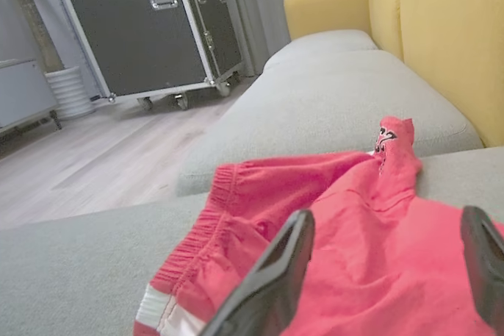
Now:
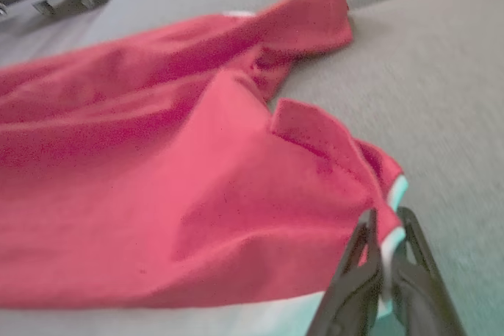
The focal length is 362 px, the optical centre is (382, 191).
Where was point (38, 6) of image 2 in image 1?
[141, 99]
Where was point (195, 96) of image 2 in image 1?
[314, 206]
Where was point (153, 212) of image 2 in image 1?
hidden
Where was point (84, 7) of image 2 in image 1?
[178, 107]
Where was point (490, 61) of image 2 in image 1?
out of view
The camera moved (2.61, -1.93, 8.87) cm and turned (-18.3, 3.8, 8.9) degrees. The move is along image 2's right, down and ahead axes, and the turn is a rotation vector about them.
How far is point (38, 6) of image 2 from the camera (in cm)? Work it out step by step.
In image 1: (141, 99)
Lens distortion: too large to triangulate
Depth ≈ 211.5 cm
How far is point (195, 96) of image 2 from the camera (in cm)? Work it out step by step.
In image 1: (314, 206)
Lens distortion: small
With the camera's turn undone = (314, 206) rotated by (18.3, -3.8, -8.9) degrees = (280, 101)
Parallax in x = 280 − 195 = 85 px
Pixels from centre = 280 − 382 = -102 px
Depth = (focal length × move right − pixels from centre × move ahead) / parallax = (362 × 2.61 − (-102) × 8.87) / 85 = (944.82 − (-904.74)) / 85 = 1849.56 / 85 = 21.8 cm
